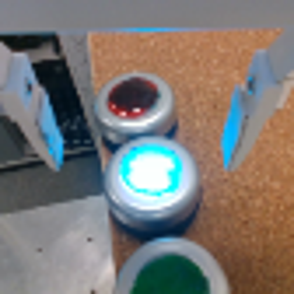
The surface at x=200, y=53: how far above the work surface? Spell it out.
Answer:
Zero inches.
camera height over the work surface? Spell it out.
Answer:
Ten inches.
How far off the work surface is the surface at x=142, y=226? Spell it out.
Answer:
One inch.
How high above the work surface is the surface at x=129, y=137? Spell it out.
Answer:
One inch.
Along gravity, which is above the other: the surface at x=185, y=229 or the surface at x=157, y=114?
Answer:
The surface at x=157, y=114.
